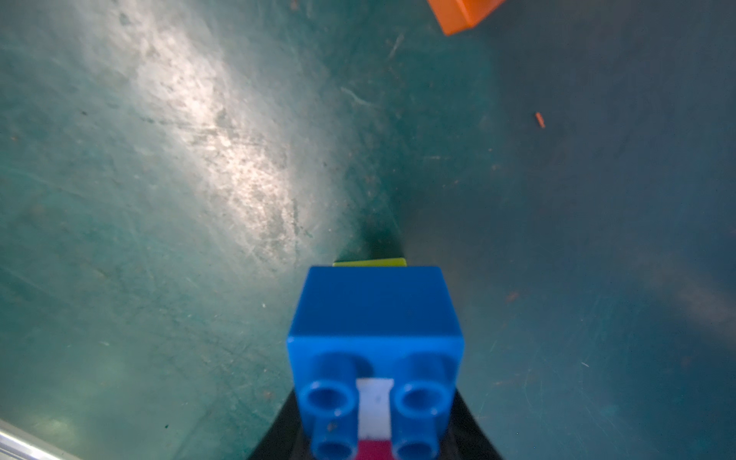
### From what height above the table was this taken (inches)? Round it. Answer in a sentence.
The camera is 4 inches above the table.

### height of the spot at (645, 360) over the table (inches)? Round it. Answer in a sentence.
Measured up from the table, the spot at (645, 360) is at 0 inches.

